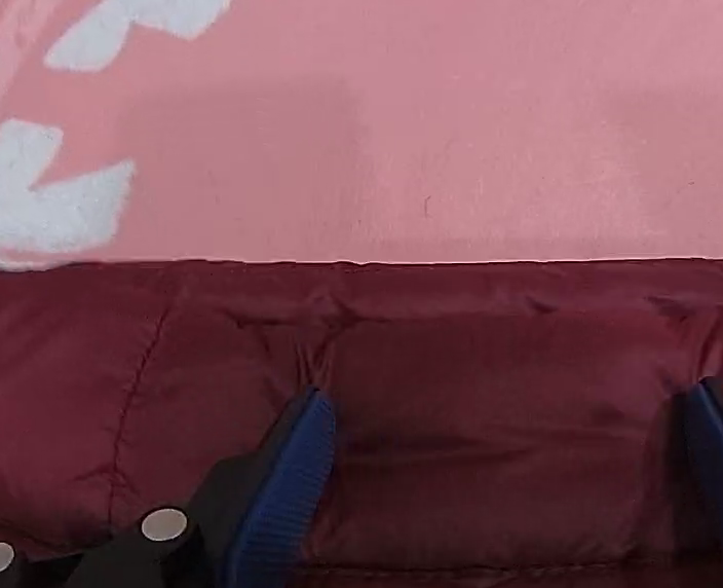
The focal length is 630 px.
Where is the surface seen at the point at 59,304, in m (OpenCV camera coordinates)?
(-0.080, 0.004, 0.153)

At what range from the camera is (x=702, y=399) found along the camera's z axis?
99mm

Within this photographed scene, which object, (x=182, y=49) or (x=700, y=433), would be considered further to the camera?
(x=182, y=49)

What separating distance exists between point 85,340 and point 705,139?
200 mm

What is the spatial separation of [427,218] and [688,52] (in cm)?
12.6

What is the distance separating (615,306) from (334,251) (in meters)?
0.092

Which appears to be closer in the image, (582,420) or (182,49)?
(582,420)

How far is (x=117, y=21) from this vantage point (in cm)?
27.0

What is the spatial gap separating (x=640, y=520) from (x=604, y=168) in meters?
0.127

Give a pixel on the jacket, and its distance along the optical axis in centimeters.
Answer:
(510, 348), 12.3 centimeters

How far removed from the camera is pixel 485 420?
0.379ft

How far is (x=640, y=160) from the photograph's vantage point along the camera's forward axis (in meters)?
0.191

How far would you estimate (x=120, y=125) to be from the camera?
237mm

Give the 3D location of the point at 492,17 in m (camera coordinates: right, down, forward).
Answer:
(0.049, -0.110, 0.234)

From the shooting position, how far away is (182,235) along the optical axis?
0.676 feet

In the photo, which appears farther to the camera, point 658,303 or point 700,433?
point 658,303

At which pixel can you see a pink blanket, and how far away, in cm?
(562, 7), 23.1 cm

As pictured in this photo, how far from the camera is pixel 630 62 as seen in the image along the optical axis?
0.212 meters

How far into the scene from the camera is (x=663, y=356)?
0.374ft
